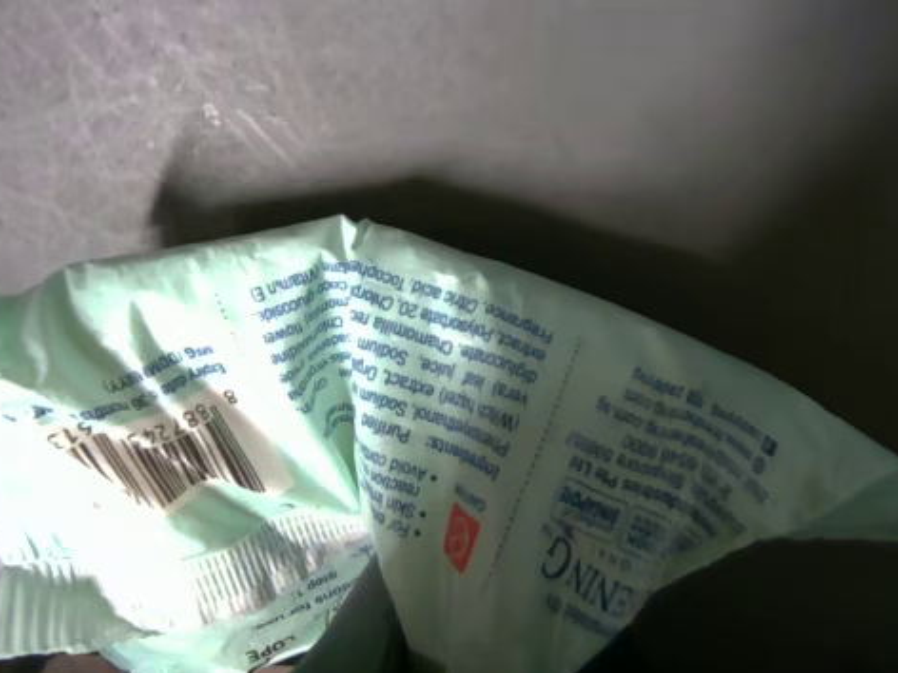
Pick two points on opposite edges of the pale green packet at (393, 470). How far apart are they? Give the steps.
Actual size ≈ 4.7 cm
Opposite edges: (393, 229), (393, 601)
Apparent size = 601 - 229 = 372 px
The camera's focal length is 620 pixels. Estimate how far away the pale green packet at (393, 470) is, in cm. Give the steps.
Depth = focal length · actual size / apparent size = 620 · 4.7 / 372 = 7.8 cm
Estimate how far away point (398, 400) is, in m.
0.082
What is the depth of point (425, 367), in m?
0.081
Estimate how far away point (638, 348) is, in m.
0.080
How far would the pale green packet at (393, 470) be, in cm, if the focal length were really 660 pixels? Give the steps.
Depth = focal length · actual size / apparent size = 660 · 4.7 / 372 = 8.3 cm
